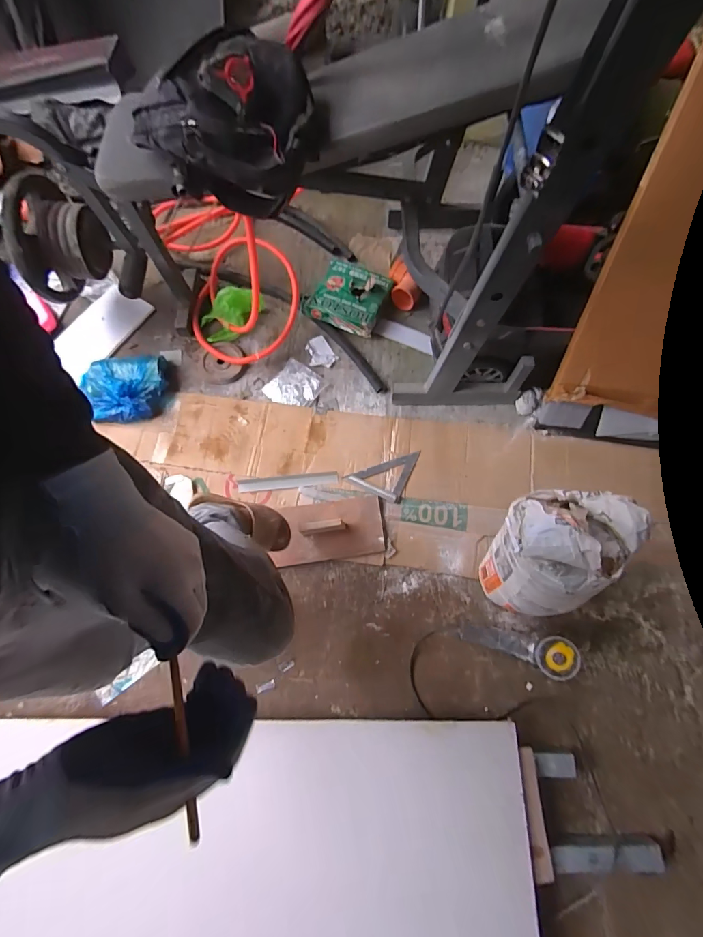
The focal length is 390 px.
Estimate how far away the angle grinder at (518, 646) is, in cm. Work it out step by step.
Opposite edges: (464, 622), (578, 672)
Actual size ≈ 33.2 cm
Size in the image = √((578 − 464)² + (672 − 622)²) = 124 px
Distance from the camera = focal length × actual size / size in the image = 390 × 33.2 / 124 = 104.4 cm
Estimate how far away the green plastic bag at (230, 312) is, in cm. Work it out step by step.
Opposite edges: (206, 312), (262, 312)
Actual size ≈ 20.0 cm
Size in the image = 262 − 206 = 56 px
Distance from the camera = focal length × actual size / size in the image = 390 × 20.0 / 56 = 139.3 cm
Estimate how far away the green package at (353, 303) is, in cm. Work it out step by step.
Opposite edges: (305, 298), (374, 329)
Actual size ≈ 27.5 cm
Size in the image = √((374 − 305)² + (329 − 298)²) = 76 px
Distance from the camera = focal length × actual size / size in the image = 390 × 27.5 / 76 = 141.1 cm
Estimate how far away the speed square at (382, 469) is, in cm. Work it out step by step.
Opposite edges: (342, 480), (419, 454)
Actual size ≈ 26.0 cm
Size in the image = √((419 − 342)² + (480 − 454)²) = 81 px
Distance from the camera = focal length × actual size / size in the image = 390 × 26.0 / 81 = 125.2 cm
